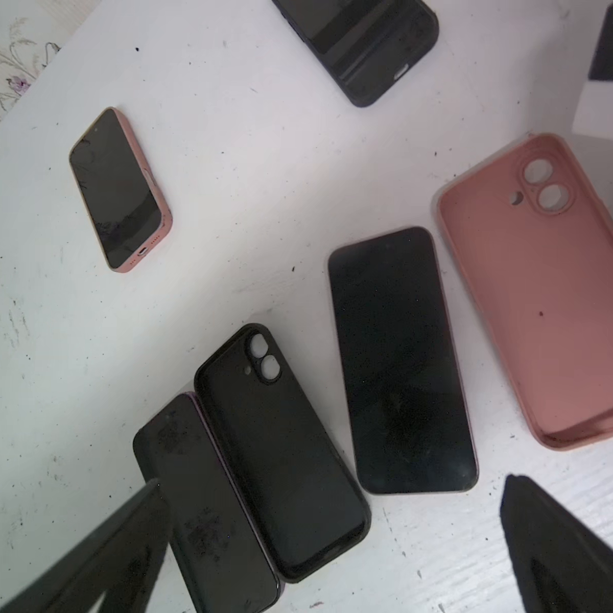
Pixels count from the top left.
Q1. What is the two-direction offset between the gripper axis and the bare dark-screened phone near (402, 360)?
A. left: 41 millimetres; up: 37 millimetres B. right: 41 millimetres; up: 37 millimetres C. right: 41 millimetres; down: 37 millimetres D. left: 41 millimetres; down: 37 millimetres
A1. C

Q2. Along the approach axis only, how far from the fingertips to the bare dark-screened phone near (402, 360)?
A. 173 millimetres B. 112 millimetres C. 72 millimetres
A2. B

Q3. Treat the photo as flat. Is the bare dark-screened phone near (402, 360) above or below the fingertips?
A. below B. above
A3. B

